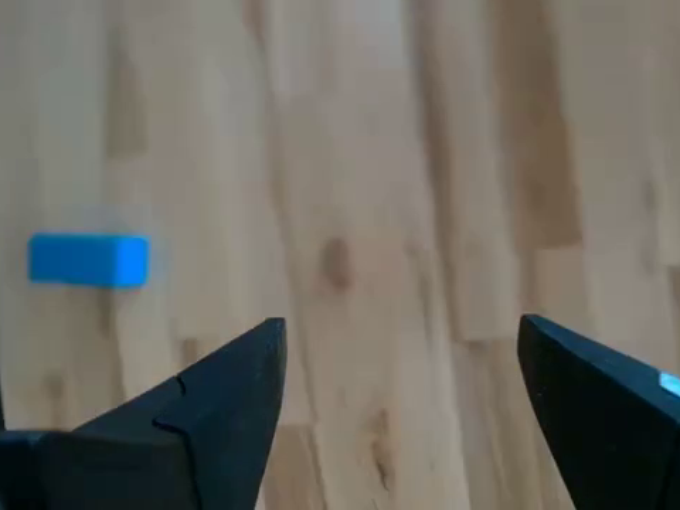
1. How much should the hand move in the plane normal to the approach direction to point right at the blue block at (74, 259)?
left: 7.5 inches, down: 1.8 inches
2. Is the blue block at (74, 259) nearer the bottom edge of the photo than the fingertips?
no
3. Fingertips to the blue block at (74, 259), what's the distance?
10.1 inches
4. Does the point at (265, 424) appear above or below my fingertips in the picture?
below
